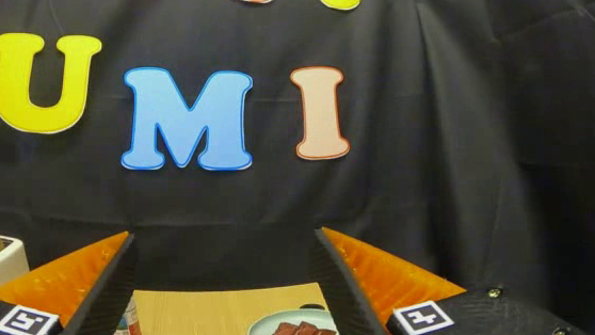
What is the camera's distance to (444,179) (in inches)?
36.54

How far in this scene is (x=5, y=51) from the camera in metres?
0.646

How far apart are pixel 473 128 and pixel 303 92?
516mm

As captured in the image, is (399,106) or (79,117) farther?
(399,106)

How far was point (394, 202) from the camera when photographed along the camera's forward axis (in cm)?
99.9

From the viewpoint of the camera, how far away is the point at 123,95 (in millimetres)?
806

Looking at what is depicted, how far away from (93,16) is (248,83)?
510 mm

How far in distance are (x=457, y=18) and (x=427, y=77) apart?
23.7 centimetres

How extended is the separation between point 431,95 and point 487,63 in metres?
0.215

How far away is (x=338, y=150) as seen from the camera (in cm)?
99.0

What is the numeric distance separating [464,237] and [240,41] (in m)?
0.901

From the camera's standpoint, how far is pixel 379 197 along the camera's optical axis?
1.013 meters

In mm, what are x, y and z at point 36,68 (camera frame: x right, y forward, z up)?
(-708, 701, 274)

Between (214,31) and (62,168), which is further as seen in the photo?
(214,31)

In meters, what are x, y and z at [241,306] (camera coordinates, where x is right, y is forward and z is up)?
(-0.104, 0.714, -0.364)

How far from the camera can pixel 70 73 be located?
0.742m

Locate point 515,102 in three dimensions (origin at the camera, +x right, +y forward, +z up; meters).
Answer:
(0.595, 0.770, 0.145)

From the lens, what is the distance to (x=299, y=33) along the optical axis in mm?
961

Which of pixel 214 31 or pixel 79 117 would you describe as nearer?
pixel 79 117

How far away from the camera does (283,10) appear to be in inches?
37.29

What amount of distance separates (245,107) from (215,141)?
0.135 meters
